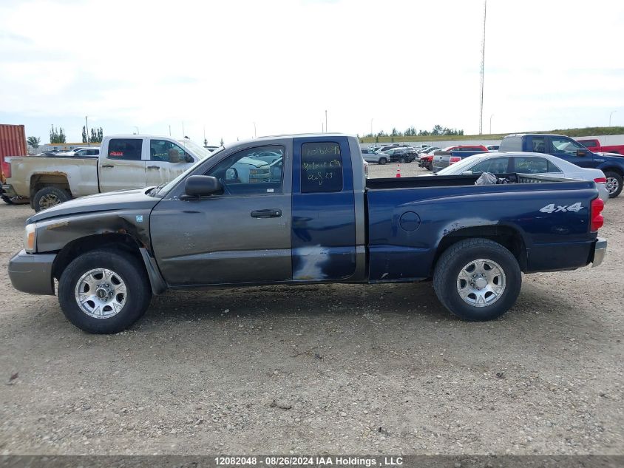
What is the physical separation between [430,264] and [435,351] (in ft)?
3.16

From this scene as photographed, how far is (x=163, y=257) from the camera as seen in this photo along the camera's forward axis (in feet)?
16.2

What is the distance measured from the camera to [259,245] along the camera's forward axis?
16.3 feet

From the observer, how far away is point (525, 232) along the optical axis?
16.6ft

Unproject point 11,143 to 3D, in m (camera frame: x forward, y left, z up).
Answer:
(20.46, 11.64, 3.52)

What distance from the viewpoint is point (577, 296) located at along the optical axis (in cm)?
600

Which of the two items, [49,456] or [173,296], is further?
[173,296]

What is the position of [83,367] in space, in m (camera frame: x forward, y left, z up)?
(4.33, 1.87, -1.09)

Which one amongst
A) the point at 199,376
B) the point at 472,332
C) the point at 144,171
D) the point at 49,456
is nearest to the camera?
the point at 49,456

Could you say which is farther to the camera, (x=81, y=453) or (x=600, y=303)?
(x=600, y=303)

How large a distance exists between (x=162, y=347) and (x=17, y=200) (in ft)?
40.6

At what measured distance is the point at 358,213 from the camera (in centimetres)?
496

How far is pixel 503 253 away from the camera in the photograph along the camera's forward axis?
5.02m

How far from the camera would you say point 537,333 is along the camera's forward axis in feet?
16.0

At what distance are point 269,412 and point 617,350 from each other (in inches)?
119

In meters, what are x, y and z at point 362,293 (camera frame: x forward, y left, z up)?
(6.16, -0.59, -0.69)

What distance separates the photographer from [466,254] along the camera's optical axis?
5.02m

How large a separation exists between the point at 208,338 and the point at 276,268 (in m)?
0.89

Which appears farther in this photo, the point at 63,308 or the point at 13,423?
the point at 63,308

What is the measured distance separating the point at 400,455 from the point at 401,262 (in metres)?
2.28

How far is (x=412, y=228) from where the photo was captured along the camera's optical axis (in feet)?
16.4

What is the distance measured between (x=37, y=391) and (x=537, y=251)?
4.50 metres

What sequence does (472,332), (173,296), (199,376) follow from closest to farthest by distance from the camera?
(199,376), (472,332), (173,296)
